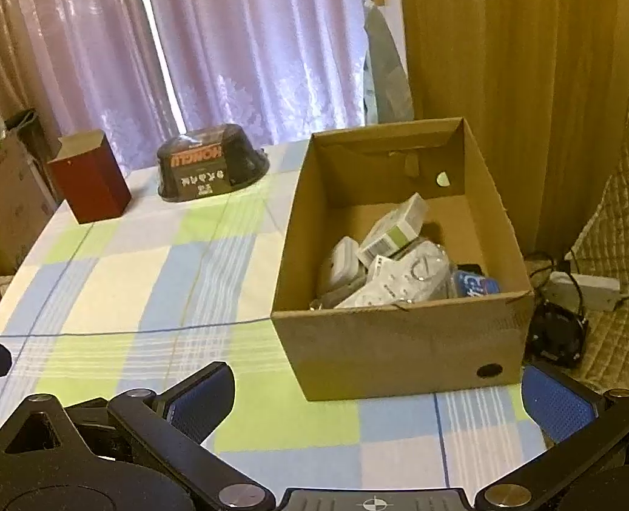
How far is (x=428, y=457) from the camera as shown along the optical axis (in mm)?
365

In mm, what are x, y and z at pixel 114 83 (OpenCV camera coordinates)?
(-816, -678, 1604)

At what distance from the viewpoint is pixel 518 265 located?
35.5 centimetres

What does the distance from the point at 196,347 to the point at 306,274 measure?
0.167m

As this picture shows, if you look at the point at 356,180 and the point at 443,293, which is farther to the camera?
the point at 356,180

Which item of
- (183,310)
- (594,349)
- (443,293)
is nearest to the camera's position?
(443,293)

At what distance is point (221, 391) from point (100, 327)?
1.780 ft

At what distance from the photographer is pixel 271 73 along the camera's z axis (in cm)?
161.5

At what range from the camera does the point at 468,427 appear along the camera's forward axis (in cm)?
37.7

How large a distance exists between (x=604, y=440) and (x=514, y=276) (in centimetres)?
33.9

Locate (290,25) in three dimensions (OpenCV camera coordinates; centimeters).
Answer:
(-10.4, -82.0, 147.9)

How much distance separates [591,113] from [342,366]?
0.800 metres

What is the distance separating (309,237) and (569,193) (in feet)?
2.425

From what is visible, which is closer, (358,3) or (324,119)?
(358,3)

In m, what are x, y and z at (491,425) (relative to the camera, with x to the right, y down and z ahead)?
(0.158, 0.157, 0.372)

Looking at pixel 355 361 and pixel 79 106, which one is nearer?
pixel 355 361

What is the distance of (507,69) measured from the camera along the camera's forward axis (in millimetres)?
760

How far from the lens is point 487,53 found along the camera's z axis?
0.742m

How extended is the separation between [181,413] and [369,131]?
53.7 centimetres

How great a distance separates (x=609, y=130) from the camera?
0.823 meters

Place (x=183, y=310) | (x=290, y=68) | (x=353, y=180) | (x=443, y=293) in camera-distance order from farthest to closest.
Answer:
(x=290, y=68), (x=353, y=180), (x=183, y=310), (x=443, y=293)

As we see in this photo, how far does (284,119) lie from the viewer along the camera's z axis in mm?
1731

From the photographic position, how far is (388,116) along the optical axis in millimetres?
648
